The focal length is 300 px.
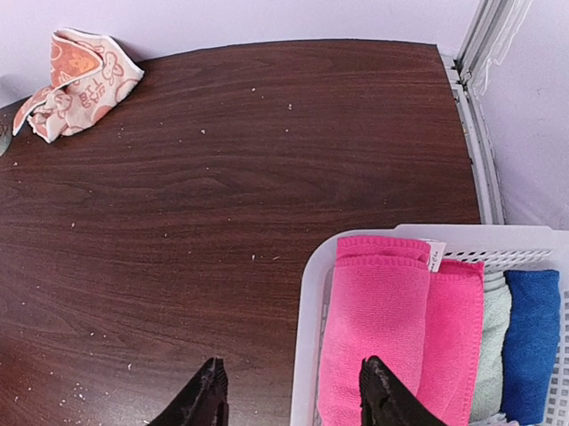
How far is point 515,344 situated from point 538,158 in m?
0.211

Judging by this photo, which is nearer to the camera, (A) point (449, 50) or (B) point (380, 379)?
(B) point (380, 379)

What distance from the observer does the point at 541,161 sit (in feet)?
0.833

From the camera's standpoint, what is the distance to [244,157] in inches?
13.45

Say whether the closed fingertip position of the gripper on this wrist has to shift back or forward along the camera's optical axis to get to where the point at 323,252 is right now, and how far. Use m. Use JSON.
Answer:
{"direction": "forward", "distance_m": 0.098}

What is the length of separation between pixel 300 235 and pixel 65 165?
1.249 feet

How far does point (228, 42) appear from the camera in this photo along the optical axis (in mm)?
404

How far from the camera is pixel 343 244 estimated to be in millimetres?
175

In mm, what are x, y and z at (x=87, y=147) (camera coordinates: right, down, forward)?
(-306, -97, 381)

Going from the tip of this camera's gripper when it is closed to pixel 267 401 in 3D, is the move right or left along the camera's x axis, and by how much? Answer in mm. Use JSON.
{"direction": "left", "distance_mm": 23}

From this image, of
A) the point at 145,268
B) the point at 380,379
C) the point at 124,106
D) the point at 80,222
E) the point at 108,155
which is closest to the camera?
the point at 380,379

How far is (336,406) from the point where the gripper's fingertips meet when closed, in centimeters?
7.9

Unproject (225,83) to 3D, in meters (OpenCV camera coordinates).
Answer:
(-0.087, -0.175, 0.383)

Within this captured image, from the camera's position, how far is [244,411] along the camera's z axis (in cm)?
25.5

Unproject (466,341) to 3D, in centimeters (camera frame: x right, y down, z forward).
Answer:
(12.2, 9.0, 17.0)

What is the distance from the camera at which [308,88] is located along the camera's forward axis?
1.196 ft

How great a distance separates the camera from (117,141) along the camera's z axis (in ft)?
1.232

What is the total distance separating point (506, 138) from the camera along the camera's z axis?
32.7 cm

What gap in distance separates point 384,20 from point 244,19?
0.197 m

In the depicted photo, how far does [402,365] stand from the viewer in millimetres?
144

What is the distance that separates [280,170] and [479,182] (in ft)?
0.806

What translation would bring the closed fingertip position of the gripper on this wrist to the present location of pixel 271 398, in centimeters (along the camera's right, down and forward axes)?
(-1.9, 13.0, 16.6)

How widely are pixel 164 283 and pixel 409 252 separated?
25.6 centimetres

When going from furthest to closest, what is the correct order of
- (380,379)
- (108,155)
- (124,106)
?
(124,106), (108,155), (380,379)

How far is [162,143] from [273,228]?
0.190 m

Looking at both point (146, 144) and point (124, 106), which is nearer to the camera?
point (146, 144)
